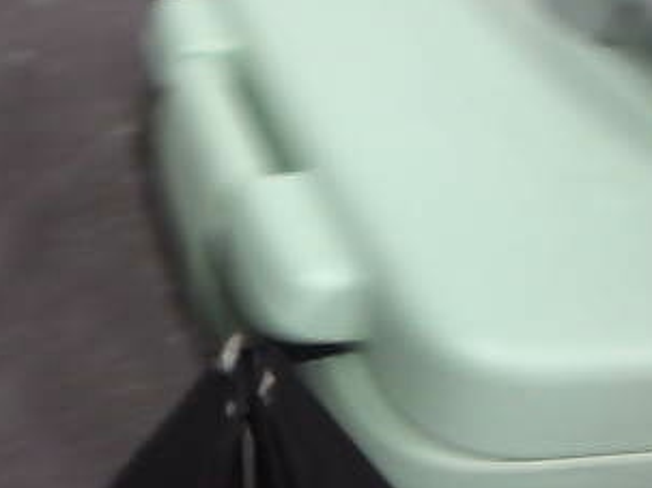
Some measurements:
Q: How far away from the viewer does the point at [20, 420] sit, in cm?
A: ~29.6 cm
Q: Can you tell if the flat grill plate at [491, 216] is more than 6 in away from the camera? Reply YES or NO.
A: YES
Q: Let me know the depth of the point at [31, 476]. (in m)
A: ~0.282 m
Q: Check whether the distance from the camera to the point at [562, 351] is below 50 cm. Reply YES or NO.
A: YES
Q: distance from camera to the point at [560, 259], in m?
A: ~0.272 m
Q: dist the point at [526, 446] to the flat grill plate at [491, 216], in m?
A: ~0.063 m
